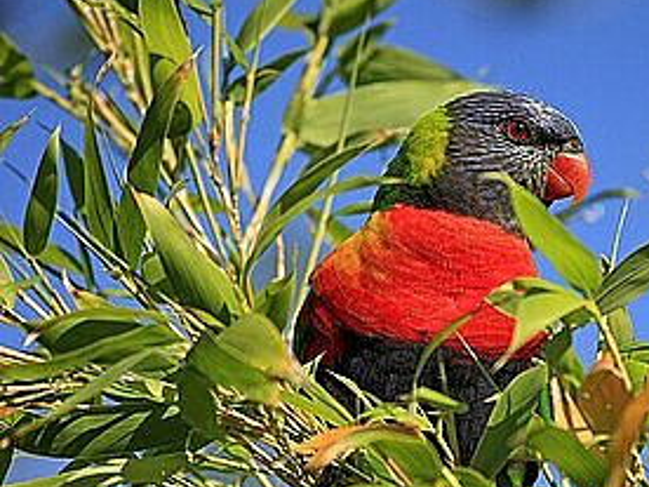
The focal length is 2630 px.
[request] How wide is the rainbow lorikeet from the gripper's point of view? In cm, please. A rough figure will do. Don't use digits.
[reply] seven centimetres
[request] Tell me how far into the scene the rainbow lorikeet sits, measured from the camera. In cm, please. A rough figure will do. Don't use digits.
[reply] eighty-nine centimetres
